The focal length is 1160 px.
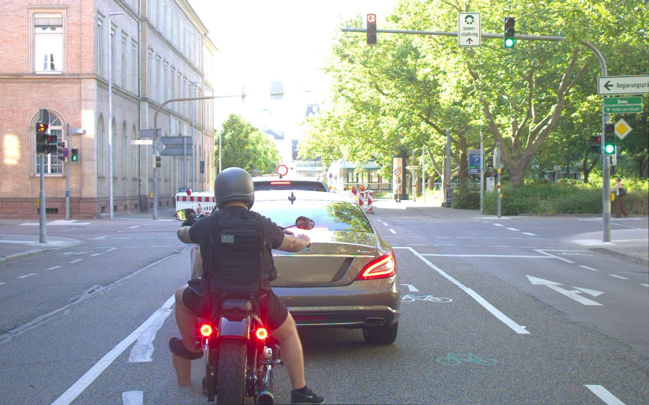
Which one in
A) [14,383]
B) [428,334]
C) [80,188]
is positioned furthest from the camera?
[80,188]

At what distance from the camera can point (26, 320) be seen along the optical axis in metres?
13.4

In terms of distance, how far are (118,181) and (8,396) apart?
4366 centimetres

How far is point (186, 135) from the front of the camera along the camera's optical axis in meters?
64.7

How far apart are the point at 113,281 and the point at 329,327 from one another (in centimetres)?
943

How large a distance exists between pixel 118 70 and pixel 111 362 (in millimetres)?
42681

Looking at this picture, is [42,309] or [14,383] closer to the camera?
[14,383]

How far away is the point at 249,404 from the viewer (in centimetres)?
770

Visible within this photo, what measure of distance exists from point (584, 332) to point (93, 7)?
129ft

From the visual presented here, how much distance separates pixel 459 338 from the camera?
11.4m

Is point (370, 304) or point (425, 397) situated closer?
point (425, 397)

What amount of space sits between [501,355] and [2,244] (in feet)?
66.7

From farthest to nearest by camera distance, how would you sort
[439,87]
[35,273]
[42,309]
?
[439,87] → [35,273] → [42,309]

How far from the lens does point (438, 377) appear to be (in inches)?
361

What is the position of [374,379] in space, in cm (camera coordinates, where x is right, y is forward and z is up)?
(40, 892, -139)

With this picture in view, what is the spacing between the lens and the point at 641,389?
8.72 meters

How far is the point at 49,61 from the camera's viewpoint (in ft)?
159

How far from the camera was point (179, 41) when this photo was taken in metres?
69.9

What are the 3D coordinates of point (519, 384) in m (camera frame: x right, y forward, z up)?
(1.52, 8.94, -1.43)

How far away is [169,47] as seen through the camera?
66080mm

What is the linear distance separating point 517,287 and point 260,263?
35.1 feet

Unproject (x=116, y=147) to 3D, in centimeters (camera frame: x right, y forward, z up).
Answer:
(-909, 5115, 222)

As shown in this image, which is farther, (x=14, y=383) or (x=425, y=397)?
(x=14, y=383)
